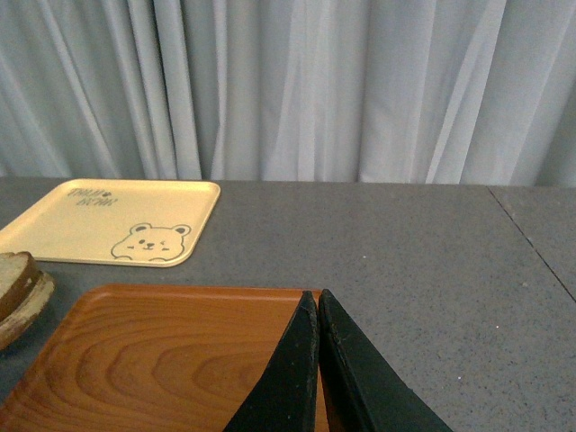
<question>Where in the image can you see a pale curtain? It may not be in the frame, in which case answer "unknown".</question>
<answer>288,90</answer>
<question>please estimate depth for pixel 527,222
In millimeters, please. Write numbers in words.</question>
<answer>five hundred seventy-six millimetres</answer>
